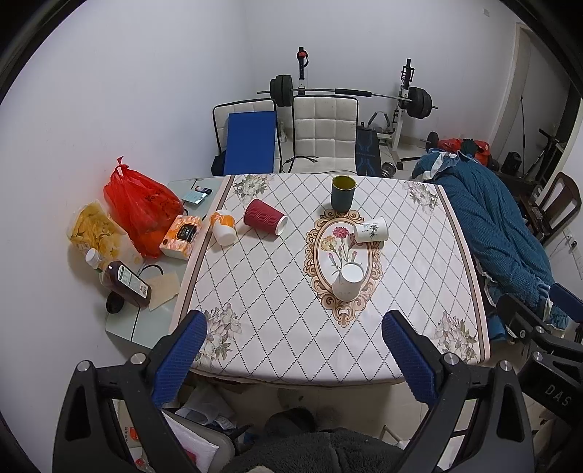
**Question:** Find a plain white cup. Give the pixel, then the depth in metres.
**Answer:** 348,282, 0.46 metres

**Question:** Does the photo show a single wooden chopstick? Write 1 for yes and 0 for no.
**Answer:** 0

**Question:** Tell me the distance from the viewpoint to the spot at 228,144. Tell me briefly.
**Answer:** Roughly 1.16 metres.

**Question:** How far away from the viewer does the spot at 233,183 sit? Tell me briefly.
**Answer:** 0.80 metres or so.

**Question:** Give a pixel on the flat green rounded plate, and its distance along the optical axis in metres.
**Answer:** The camera can't see the flat green rounded plate from here.

